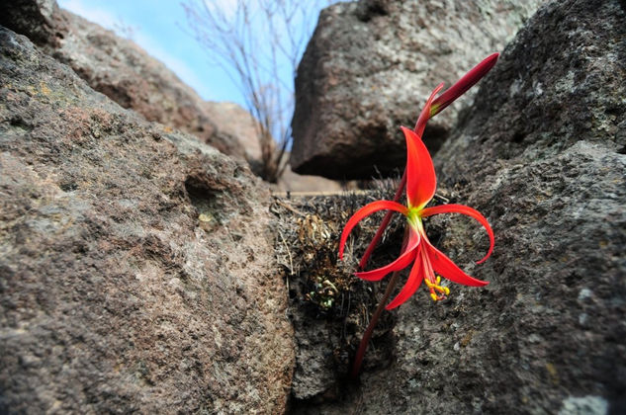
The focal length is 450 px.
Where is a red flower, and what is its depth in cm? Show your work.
Pixel: (414, 216)
Edge pixels: (434, 90), (434, 299)
Size in the image = 299 - 90 = 209 px
Physical size ~ 11.5 cm
Depth = focal length * physical size / size in the image = 450 * 11.5 / 209 = 24.8 cm
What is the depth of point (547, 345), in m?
0.21
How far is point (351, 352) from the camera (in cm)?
33.7
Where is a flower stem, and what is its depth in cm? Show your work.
Pixel: (376, 317)
Edge pixels: (352, 378), (407, 228)
Size in the image = sqrt((407 - 352)**2 + (378 - 228)**2) = 160 px
Physical size ~ 11.3 cm
Depth = focal length * physical size / size in the image = 450 * 11.3 / 160 = 31.8 cm
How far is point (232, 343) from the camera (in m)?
0.28
